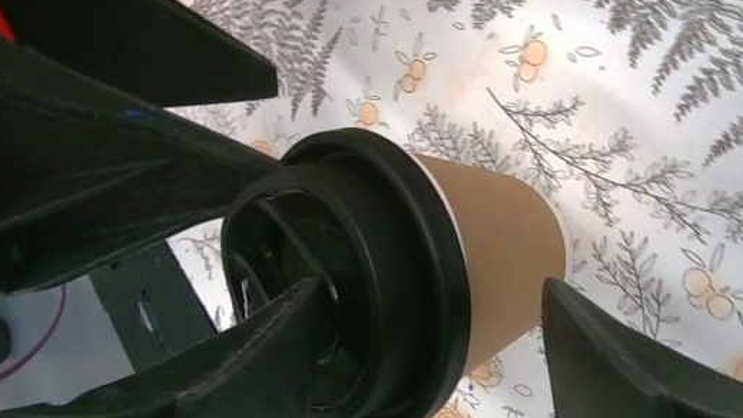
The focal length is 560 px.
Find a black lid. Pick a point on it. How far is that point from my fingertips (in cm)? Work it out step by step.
Where the fingertips would meet: at (433, 292), depth ≈ 14.9 cm
Black lid: at (354, 216), depth ≈ 13.2 cm
Ahead = object depth − fingertip depth = 13.2 − 14.9 = -1.7 cm
Right of the fingertips ≈ -1.8 cm
Down from the fingertips ≈ -2.0 cm
Straight-line distance = √(ahead² + right² + down²) = √((-1.7)² + (-1.8)² + (-2.0)²) = 3.2 cm
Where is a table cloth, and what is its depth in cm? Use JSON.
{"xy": [674, 63], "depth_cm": 19.0}
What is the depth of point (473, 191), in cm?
16.3
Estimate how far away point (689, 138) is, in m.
0.189
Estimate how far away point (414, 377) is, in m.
0.138
